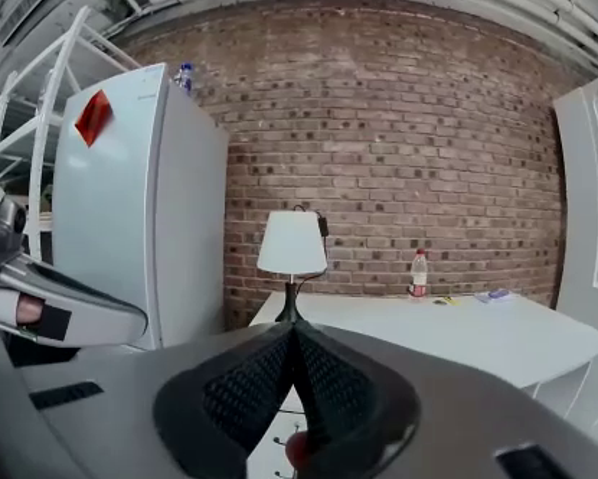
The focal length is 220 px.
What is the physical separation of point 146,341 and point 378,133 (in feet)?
4.07

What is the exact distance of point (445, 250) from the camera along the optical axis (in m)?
1.00

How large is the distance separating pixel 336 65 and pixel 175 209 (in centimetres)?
106.8

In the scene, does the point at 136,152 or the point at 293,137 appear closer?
the point at 136,152

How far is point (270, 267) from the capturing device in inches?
23.30

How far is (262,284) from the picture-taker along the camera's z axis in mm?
1109

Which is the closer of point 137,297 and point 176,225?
point 137,297

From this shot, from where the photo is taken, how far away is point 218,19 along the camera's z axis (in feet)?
3.13

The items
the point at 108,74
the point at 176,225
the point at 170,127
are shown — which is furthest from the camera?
the point at 108,74

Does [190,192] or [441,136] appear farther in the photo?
[441,136]

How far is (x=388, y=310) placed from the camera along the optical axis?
0.80m

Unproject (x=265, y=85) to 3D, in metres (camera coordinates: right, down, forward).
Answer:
(-0.177, -0.814, 0.988)

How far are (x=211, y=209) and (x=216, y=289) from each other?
0.38 metres

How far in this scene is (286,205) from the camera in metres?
1.05

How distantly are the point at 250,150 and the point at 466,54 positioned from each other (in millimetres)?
1436

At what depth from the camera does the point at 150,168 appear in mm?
487

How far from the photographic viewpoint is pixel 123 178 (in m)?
0.48

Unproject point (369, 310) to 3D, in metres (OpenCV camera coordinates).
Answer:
(0.267, 0.275, 0.807)

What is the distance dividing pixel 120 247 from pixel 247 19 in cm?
146.4

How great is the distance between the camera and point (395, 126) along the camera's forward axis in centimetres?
95.1

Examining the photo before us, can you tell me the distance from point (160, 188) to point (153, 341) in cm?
43.7

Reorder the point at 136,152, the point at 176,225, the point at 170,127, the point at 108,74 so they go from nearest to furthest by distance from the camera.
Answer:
the point at 136,152 → the point at 170,127 → the point at 176,225 → the point at 108,74

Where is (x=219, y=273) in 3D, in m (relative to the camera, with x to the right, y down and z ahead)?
(-0.378, 0.167, 1.016)
